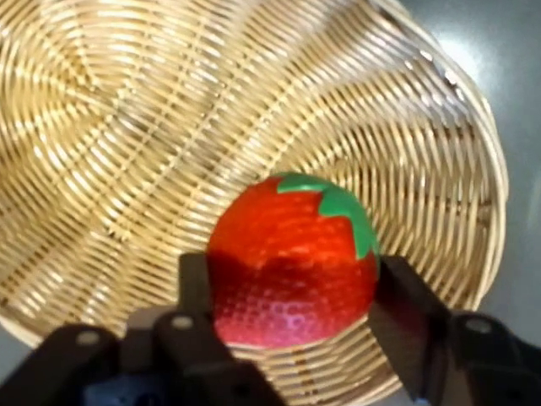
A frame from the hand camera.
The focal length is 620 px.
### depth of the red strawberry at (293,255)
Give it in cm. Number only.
15.1

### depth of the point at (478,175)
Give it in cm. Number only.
22.2

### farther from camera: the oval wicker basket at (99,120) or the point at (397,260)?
oval wicker basket at (99,120)

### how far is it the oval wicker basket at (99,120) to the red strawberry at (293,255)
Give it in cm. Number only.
12.0

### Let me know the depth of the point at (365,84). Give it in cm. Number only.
23.0

